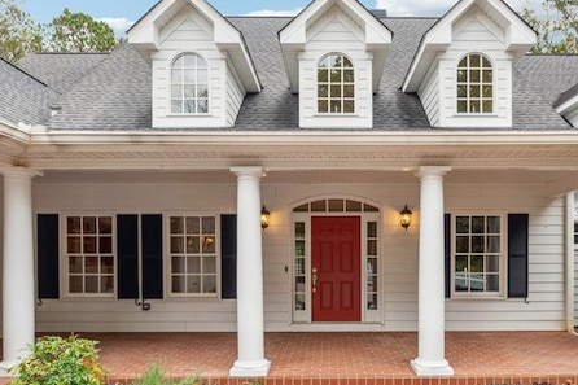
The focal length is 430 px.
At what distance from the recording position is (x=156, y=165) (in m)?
5.47

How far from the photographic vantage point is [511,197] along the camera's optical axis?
7294 millimetres

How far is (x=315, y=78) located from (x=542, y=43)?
12.1 metres

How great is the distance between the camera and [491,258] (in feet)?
24.1

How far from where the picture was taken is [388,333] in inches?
276

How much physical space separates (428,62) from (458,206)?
2716 millimetres

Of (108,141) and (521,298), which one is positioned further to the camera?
(521,298)

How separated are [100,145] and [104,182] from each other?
2758mm

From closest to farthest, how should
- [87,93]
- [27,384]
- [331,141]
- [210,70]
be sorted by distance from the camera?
[27,384]
[331,141]
[210,70]
[87,93]

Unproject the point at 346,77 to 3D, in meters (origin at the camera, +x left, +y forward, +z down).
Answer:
(-0.77, 5.70, -1.52)

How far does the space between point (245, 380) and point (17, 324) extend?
2850 millimetres

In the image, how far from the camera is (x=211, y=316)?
753 cm

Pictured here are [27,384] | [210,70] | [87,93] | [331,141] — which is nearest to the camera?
[27,384]

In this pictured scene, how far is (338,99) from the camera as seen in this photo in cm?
570

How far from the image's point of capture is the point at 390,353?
5.88 m

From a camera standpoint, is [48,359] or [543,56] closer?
[48,359]

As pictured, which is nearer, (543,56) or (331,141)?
(331,141)

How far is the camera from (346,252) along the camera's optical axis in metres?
7.46

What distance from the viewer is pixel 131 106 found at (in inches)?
259

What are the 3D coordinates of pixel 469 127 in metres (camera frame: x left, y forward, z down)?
(-2.35, 5.45, -0.84)

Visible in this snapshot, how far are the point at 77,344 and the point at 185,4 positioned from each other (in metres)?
4.11

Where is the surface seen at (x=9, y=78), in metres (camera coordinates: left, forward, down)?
(4.04, 6.81, -1.66)

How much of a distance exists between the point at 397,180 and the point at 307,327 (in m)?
2.90
